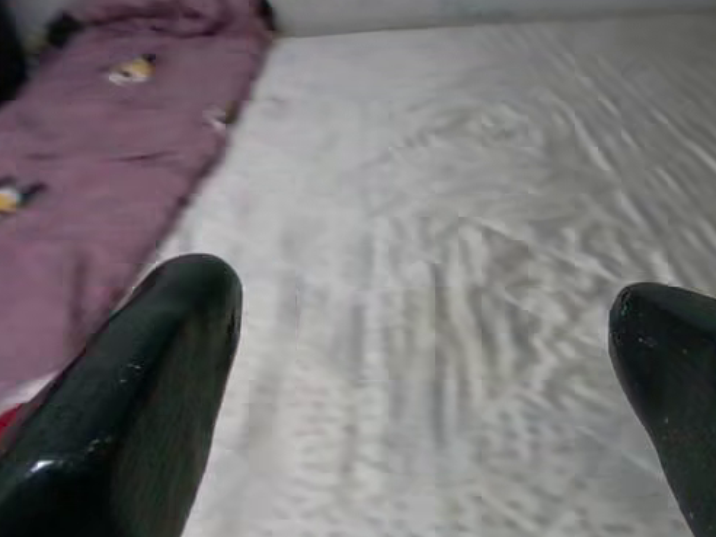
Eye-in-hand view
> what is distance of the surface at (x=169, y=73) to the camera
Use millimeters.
1108 millimeters.
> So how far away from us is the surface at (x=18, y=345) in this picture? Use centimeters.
56.6 centimeters.
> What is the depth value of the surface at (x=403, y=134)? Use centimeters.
89.1 centimeters.
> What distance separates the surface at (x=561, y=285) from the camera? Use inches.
23.5 inches.
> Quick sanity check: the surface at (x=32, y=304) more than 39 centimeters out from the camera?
Yep.
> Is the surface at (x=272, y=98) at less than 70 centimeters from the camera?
Nope.
